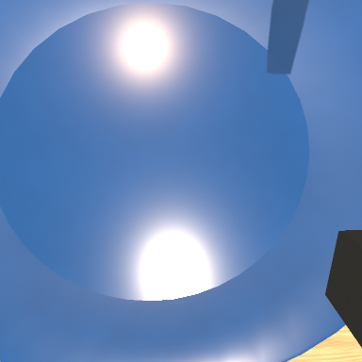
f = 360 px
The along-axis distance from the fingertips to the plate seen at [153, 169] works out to 65 mm.
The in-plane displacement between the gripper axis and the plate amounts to 1 mm right and 7 mm up.
